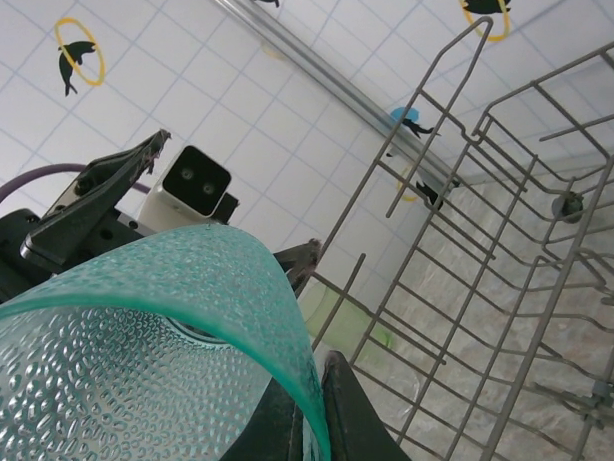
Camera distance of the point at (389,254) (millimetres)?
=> 780 millimetres
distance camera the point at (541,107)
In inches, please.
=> 19.8 inches
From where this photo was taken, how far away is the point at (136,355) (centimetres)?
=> 12.6 centimetres
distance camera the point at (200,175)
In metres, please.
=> 0.276 metres
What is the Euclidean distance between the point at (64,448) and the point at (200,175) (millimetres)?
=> 198 millimetres
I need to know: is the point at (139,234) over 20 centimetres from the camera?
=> Yes
